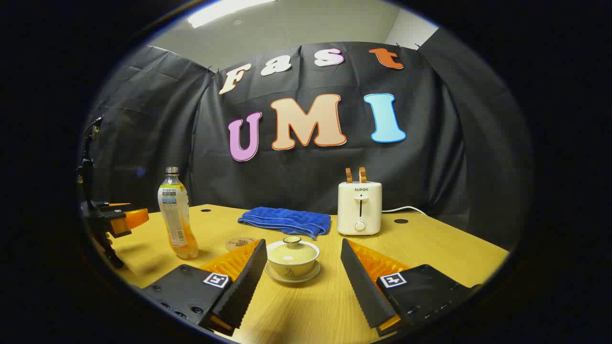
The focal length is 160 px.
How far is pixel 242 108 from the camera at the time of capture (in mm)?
855

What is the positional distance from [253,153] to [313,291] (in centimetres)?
79.8

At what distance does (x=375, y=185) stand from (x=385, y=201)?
12.70 inches

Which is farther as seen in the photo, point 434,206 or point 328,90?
point 328,90

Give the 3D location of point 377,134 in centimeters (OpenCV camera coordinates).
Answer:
(34.2, -22.2, 66.6)

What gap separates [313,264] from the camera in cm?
22.6

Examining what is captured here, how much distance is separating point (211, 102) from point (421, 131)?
1378 mm

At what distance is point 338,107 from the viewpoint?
73.6 centimetres

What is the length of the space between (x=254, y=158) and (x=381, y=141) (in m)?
0.68

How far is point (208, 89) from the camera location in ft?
3.01

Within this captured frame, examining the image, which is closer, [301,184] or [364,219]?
[364,219]

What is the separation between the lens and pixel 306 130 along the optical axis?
76.4 cm

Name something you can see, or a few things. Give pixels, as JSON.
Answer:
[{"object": "wooden table", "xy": [430, 248]}]

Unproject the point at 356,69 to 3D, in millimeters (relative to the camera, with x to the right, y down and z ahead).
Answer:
(313, -762, 722)

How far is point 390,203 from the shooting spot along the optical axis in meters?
0.63

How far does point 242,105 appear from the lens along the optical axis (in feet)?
2.81

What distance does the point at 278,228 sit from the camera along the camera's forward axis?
0.47m

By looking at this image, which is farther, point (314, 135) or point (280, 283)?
point (314, 135)
